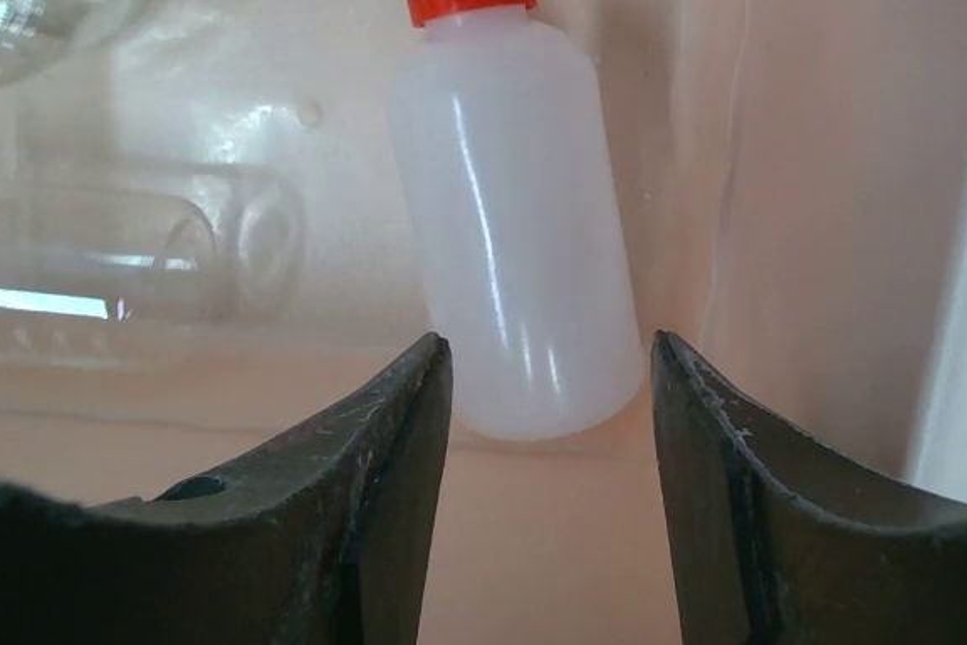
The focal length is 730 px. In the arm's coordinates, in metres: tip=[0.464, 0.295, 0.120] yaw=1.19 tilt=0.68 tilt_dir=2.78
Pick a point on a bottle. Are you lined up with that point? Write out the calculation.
Bottle: at (494, 116)
Spot straight below the gripper: (555, 319)
Error right in the picture ≈ -0.014 m
Error up in the picture ≈ 0.046 m
Picture right, in the arm's axes = (cos(yaw), sin(yaw)) = (cos(1.19), sin(1.19)) = (0.372, 0.928)
Picture up, in the arm's axes = (-sin(yaw), cos(yaw)) = (-0.928, 0.372)
Move = error right · picture right + error up · picture up = -0.014 · (0.372, 0.928) + 0.046 · (-0.928, 0.372) = (-0.048, 0.004) m
Target = tip + move = (0.464, 0.295) + (-0.048, 0.004) = (0.416, 0.299) m
Length of the move = √((-0.048)² + 0.004²) = 0.048 m
Lined up (within 0.02 m)? 0.048 ≥ 0.02, so no
